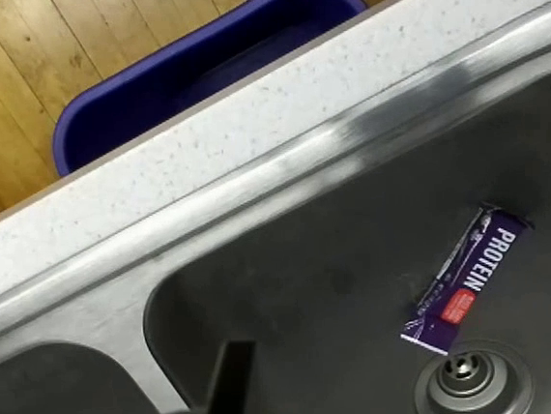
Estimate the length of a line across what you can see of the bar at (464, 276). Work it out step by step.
Actual size ≈ 13.5 cm
Edge pixels: (420, 345), (507, 212)
Size in pixels = √((507 - 420)² + (345 - 212)²) = 159 px
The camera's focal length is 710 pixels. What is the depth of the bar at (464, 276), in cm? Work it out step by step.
Distance from the camera = focal length · actual size / size in pixels = 710 · 13.5 / 159 = 60.3 cm
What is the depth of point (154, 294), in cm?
46.8
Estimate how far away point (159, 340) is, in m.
0.49
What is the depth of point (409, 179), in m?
0.57
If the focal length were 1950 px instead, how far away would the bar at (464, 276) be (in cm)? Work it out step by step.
Distance from the camera = focal length · actual size / size in pixels = 1950 · 13.5 / 159 = 165.6 cm
